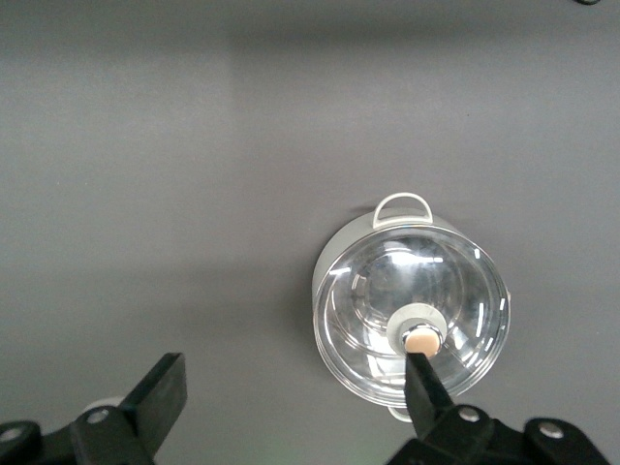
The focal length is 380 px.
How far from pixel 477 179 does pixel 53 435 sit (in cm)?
56.6

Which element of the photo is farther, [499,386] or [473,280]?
[499,386]

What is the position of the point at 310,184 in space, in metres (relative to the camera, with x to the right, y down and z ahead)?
(-0.003, -0.074, 0.560)

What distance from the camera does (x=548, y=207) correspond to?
559mm

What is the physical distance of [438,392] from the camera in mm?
116

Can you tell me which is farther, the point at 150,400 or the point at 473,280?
the point at 473,280

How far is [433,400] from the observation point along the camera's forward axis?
0.374 feet

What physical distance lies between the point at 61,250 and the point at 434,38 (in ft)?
2.12

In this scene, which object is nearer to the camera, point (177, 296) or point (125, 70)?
point (125, 70)

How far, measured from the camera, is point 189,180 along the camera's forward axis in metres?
0.56

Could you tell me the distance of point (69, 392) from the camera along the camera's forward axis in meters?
0.64

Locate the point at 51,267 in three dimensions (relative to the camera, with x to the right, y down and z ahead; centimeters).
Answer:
(-41.8, 5.4, 59.4)

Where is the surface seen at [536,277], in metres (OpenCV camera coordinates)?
(0.349, 0.068, 0.582)

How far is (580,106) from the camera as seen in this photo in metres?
0.53

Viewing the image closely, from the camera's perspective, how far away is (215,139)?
0.55m

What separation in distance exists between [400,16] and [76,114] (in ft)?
1.60

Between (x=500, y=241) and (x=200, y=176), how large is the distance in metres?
0.47

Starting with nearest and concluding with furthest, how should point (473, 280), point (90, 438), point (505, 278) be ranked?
point (90, 438)
point (473, 280)
point (505, 278)

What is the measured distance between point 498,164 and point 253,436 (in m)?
0.60

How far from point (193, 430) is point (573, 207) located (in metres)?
0.72

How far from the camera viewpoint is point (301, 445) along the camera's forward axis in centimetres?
65.0

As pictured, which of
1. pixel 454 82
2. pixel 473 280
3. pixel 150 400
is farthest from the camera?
pixel 454 82

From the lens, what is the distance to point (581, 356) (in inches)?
23.89
